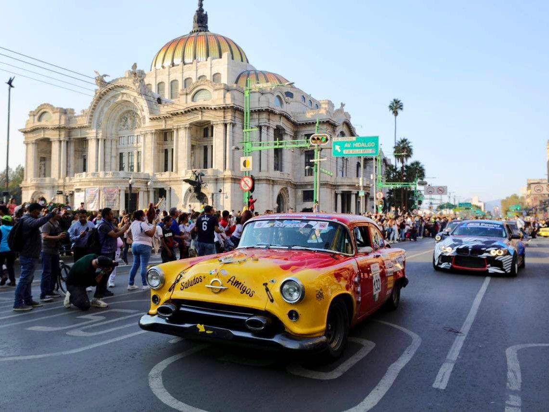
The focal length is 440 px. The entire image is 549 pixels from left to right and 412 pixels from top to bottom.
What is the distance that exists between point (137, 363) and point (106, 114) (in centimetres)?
5748

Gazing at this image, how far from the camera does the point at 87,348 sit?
5.30m

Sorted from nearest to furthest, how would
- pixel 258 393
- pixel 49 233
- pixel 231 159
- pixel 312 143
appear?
pixel 258 393 → pixel 49 233 → pixel 312 143 → pixel 231 159

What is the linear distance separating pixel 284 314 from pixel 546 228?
50.1 metres

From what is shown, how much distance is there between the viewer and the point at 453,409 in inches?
146

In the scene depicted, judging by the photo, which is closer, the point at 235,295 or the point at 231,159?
the point at 235,295

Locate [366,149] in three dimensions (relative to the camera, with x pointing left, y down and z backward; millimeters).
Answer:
(-6053, -3727, -28836)

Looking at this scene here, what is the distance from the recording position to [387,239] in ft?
99.8

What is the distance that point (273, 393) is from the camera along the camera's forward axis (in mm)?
3936

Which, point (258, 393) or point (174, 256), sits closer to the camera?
point (258, 393)

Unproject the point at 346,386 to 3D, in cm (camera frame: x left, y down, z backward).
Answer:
(-69, 171, -414)

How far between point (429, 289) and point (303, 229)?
5.12 meters

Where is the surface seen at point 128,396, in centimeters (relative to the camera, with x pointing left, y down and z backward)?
(129, 168, -384)

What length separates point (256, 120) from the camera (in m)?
51.6

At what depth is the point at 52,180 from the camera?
60413 millimetres

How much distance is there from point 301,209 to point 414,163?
2490cm

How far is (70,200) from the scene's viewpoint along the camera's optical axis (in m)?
59.8

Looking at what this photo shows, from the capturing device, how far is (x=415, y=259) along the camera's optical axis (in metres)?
16.6

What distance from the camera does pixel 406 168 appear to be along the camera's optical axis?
69581mm

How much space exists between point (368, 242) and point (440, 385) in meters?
2.54

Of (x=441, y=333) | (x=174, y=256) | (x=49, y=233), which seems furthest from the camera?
(x=174, y=256)

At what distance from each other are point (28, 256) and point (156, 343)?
3764 millimetres

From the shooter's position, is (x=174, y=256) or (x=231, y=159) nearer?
(x=174, y=256)
